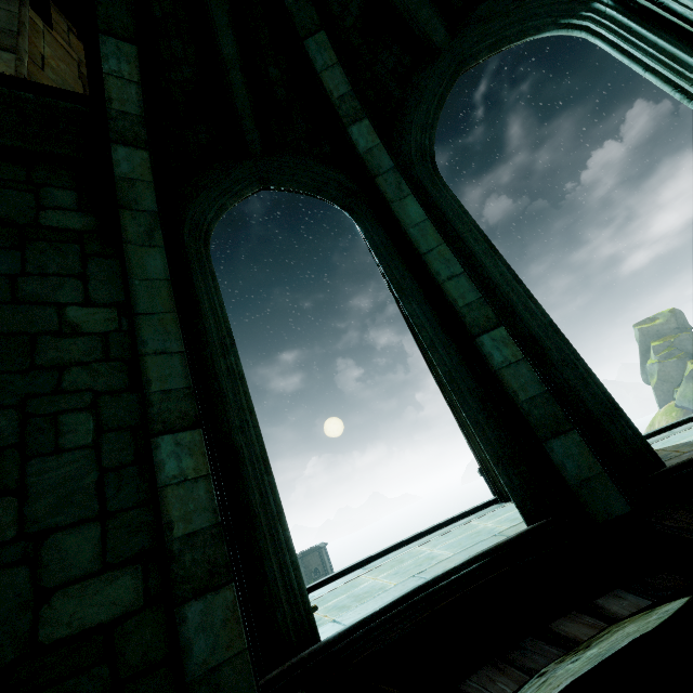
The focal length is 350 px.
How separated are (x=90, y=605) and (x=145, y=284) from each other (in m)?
2.66

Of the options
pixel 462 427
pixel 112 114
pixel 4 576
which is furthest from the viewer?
pixel 462 427

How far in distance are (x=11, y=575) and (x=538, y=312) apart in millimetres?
4927

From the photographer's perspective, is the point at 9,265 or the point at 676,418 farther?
the point at 676,418

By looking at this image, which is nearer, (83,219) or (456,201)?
(83,219)

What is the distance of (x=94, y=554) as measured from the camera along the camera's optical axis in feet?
7.50

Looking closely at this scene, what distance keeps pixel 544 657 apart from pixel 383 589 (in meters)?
1.70

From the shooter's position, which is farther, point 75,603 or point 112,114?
point 112,114

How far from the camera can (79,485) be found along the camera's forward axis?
245 centimetres

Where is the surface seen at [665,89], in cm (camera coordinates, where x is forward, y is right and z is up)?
(361, 332, 268)

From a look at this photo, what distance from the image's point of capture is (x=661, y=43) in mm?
3533

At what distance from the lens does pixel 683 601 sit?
7.18ft

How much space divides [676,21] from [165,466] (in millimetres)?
6164

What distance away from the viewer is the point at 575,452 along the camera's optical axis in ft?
10.3

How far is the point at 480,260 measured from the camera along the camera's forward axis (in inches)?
167

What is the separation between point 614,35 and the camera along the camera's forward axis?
3852 millimetres

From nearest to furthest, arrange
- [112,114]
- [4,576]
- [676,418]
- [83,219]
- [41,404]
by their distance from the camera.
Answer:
[4,576], [41,404], [83,219], [112,114], [676,418]

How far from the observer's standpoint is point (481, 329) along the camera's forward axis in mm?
3750

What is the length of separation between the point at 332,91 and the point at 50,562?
5.88 meters

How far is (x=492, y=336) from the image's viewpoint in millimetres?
3695

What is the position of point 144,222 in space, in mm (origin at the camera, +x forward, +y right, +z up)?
(3848, -2242, 1377)

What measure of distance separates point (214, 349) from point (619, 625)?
12.9 ft

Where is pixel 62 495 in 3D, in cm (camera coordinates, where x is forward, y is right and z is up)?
(238, -195, -102)
